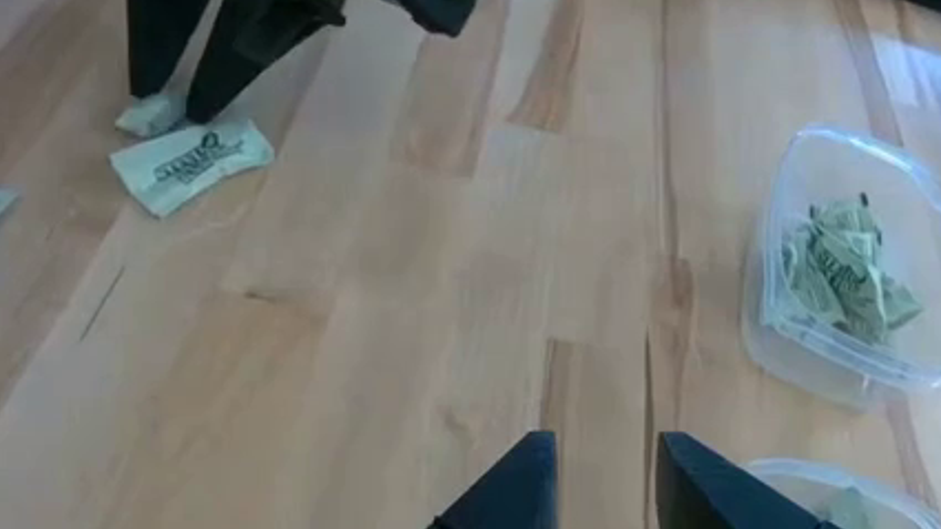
Which is nearer to us in this shot, the green-and-white packet located at column 182, row 162 or the container located at column 840, row 164? -> green-and-white packet
Whats the length of the green-and-white packet located at column 182, row 162
Answer in cm. -> 6.0
